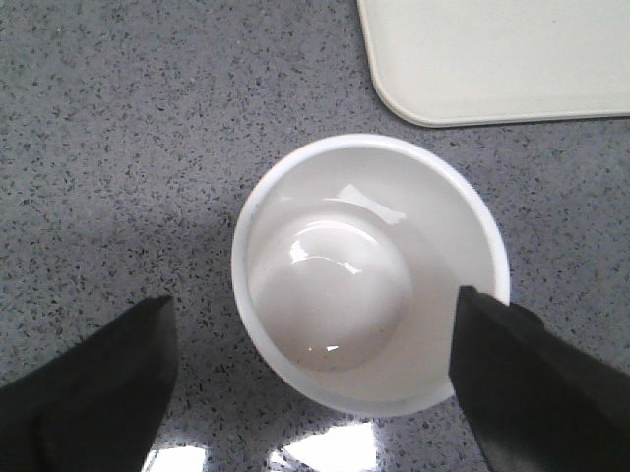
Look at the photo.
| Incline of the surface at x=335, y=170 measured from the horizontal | 79° |
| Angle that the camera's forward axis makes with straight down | 16° |
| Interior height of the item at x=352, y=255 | 85 millimeters |
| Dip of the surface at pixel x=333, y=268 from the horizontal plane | 3° |
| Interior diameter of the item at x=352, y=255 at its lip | 86 millimeters |
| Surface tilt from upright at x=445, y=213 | 10° |
